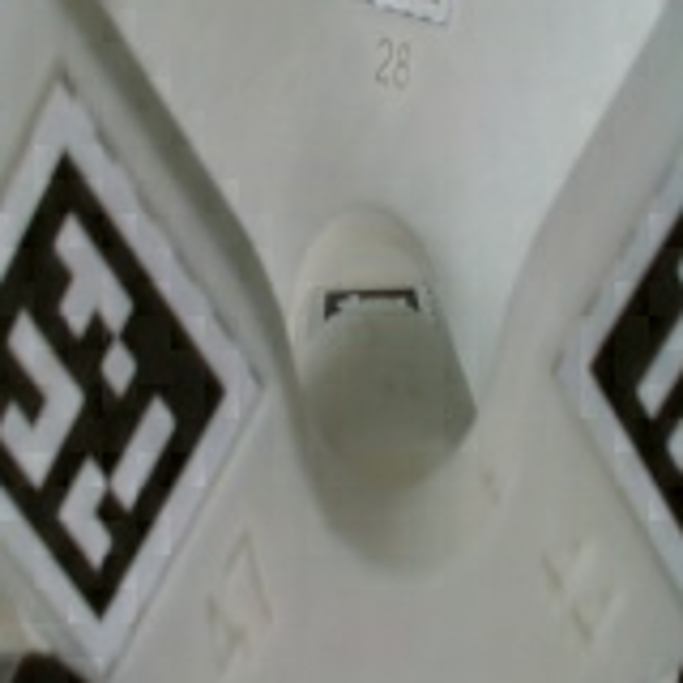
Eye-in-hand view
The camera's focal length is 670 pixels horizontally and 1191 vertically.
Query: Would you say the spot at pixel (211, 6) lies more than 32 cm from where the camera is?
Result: Nope
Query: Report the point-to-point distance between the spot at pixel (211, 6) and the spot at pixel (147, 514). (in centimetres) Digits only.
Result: 11
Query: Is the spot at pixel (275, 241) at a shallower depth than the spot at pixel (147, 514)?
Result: Nope
